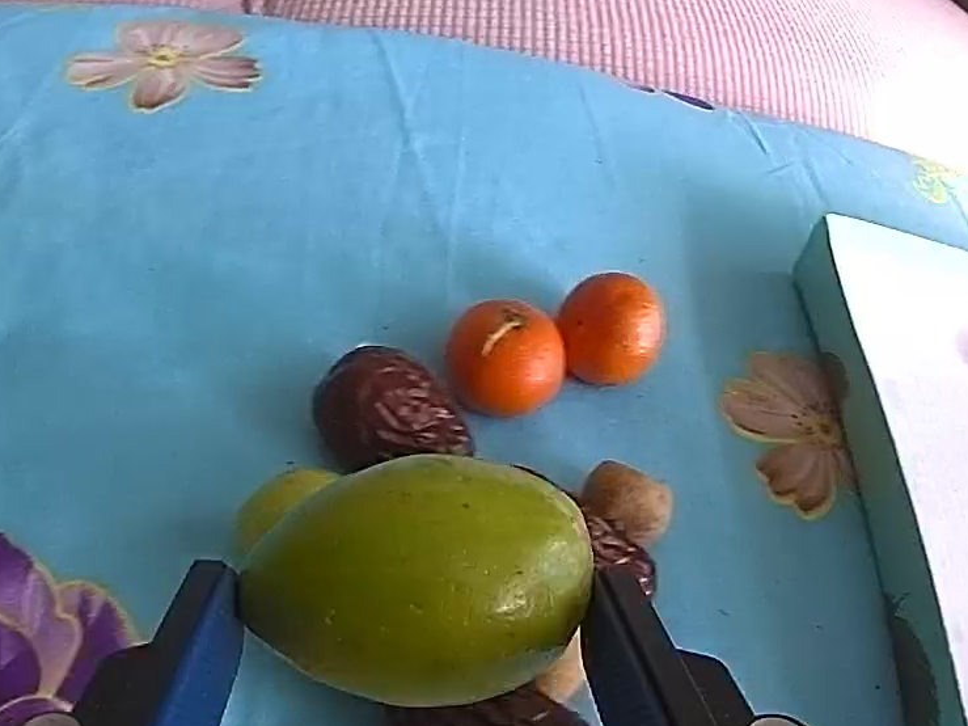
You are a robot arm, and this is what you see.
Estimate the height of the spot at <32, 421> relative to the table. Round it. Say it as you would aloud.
zero centimetres
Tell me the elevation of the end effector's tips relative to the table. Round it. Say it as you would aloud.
seven centimetres
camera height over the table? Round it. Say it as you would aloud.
nineteen centimetres
